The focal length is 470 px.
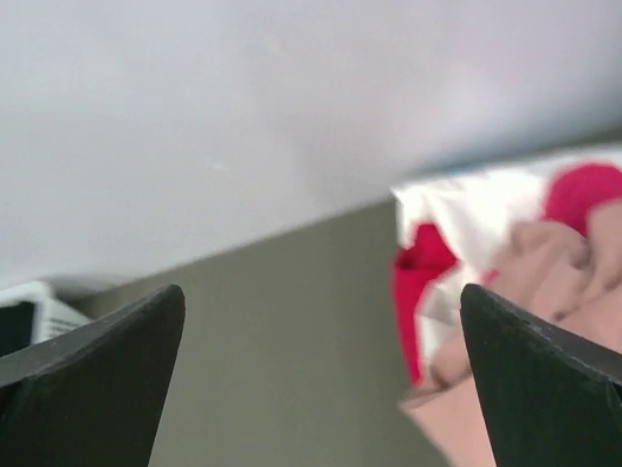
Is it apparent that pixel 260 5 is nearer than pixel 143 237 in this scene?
Yes

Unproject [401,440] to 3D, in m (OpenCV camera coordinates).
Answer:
(0.089, 0.203, 0.449)

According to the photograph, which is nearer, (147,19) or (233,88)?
(147,19)

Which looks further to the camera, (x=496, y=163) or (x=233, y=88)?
(x=496, y=163)

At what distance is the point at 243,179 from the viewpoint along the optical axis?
0.477 meters

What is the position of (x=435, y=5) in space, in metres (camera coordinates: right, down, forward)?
(0.082, -0.149, 0.297)

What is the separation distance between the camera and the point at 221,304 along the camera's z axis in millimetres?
612

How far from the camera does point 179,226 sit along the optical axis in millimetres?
560

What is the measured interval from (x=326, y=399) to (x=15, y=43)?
41.5 centimetres

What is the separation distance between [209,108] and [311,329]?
279mm

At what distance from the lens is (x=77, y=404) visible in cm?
8.8

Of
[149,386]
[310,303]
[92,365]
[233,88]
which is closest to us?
[92,365]

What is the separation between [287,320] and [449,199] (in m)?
0.249

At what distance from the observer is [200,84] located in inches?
13.67

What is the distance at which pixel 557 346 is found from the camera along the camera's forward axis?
0.091m

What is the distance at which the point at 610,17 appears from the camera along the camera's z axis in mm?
315

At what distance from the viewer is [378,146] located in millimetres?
442

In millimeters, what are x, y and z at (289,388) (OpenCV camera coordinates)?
(-24, 175, 527)

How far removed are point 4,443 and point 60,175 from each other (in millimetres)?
425

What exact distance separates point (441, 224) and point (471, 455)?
19.1 centimetres

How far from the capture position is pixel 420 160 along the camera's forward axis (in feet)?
1.552

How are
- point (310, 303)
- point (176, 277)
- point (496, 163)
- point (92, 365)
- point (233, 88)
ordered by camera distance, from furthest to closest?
point (176, 277) → point (310, 303) → point (496, 163) → point (233, 88) → point (92, 365)

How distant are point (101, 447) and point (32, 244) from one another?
551 millimetres
